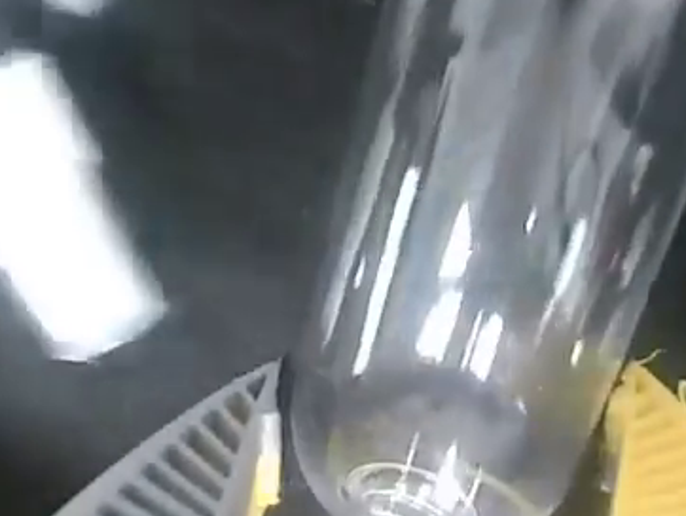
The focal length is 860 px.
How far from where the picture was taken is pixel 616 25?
95mm

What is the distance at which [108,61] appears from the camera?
0.468 feet

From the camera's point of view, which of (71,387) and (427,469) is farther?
(71,387)

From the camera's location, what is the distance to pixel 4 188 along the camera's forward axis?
0.502ft

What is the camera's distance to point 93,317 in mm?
159

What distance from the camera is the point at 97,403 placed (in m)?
0.165

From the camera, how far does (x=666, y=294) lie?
14.2 cm

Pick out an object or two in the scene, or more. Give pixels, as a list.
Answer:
- held bottle (559,148)

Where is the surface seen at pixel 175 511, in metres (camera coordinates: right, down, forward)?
(-0.019, 0.029, 0.098)

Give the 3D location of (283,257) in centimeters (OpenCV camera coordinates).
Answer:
(-1.0, 0.0, 15.0)

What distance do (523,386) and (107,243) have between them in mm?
81

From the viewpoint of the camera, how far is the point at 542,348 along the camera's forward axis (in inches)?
4.24

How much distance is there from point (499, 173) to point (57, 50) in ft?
0.264

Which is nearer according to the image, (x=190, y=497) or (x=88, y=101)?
(x=190, y=497)

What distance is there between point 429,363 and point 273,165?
0.051 metres

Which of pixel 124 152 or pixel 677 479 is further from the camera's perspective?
pixel 124 152

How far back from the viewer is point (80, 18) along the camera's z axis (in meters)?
0.141
